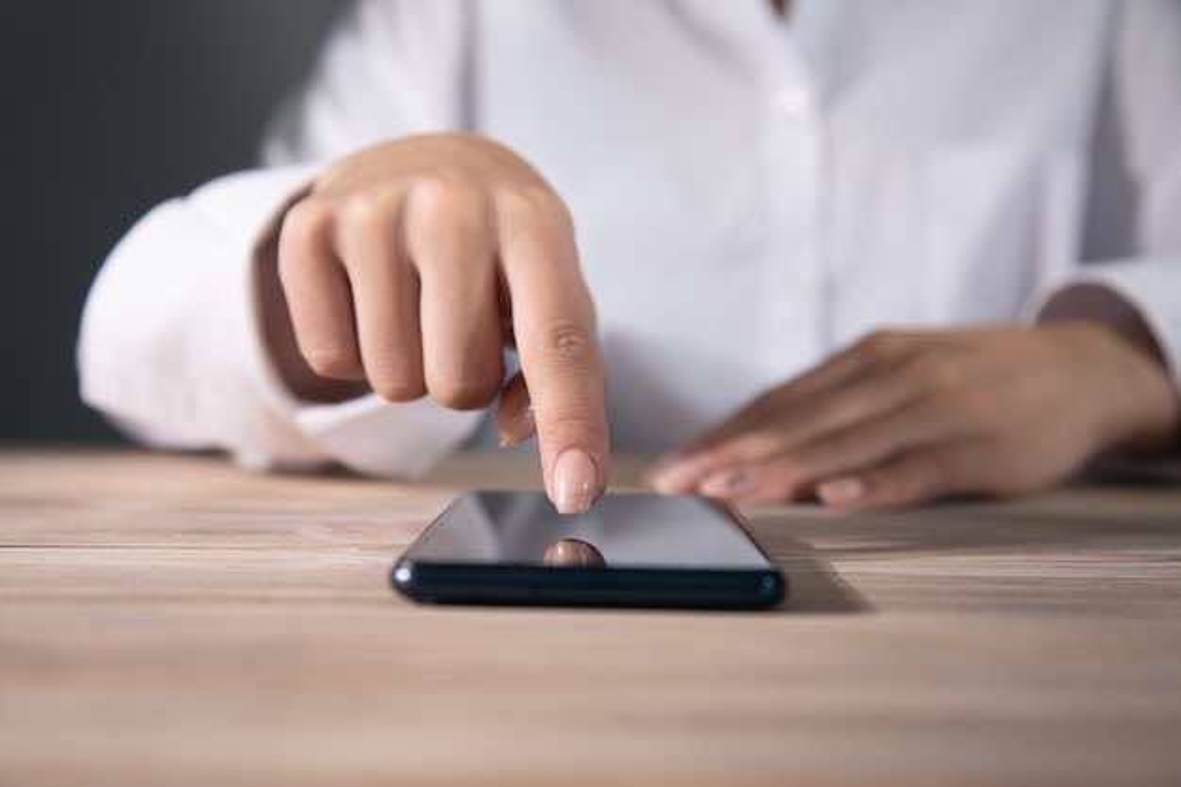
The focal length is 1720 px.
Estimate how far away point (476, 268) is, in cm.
42.7
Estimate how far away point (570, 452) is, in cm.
38.2
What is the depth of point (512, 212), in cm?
43.5
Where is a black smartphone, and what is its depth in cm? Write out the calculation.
Position in the image: (591, 555)
Opposite edges: (406, 552), (772, 563)
Span in the image = sqrt((772 - 406)^2 + (563 - 552)^2) = 366 px
Real span ≈ 7.2 cm
Distance = focal length * real span / span in the image = 1720 * 7.2 / 366 = 33.8 cm
